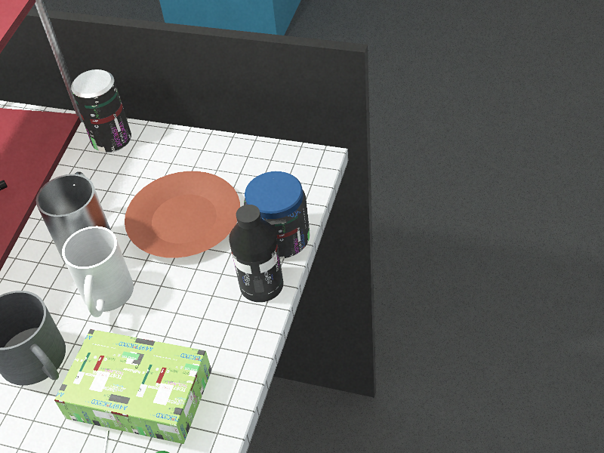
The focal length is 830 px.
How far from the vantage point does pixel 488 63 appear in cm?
286.0

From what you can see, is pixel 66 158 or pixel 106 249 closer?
pixel 106 249

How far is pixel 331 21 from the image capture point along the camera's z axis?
309.0 centimetres

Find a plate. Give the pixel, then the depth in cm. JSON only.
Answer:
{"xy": [182, 214], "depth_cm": 123.0}

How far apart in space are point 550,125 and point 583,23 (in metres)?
0.565

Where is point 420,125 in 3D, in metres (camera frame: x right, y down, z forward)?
(0.381, -0.325, 2.680)

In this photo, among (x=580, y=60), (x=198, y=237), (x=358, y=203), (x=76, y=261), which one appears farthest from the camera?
(x=580, y=60)

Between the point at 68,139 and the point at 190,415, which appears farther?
the point at 68,139

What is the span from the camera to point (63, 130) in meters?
1.362

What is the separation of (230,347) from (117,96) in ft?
1.498

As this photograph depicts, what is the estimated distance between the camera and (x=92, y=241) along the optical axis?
1121mm

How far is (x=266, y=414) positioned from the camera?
2041mm

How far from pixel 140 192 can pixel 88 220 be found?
14.4 cm

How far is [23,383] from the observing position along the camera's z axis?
1057 millimetres

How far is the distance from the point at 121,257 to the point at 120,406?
212mm

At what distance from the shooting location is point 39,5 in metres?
1.221

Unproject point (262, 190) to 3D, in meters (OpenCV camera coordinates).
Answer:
(-0.053, -0.048, 1.117)

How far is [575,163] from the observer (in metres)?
2.515
